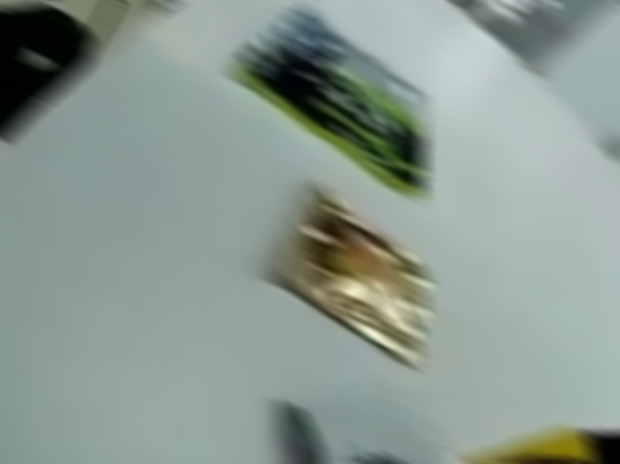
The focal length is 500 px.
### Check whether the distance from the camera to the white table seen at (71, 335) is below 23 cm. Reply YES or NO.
YES

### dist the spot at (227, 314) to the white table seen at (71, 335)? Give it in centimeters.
5.0 cm

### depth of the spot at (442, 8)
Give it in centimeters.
84.5 cm

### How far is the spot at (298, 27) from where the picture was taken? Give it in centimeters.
32.1 cm

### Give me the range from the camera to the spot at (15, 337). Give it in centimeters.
10.7 cm

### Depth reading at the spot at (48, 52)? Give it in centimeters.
96.5 cm

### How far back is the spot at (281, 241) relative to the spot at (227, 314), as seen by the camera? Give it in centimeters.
3.5 cm

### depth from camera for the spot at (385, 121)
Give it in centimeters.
30.4 cm

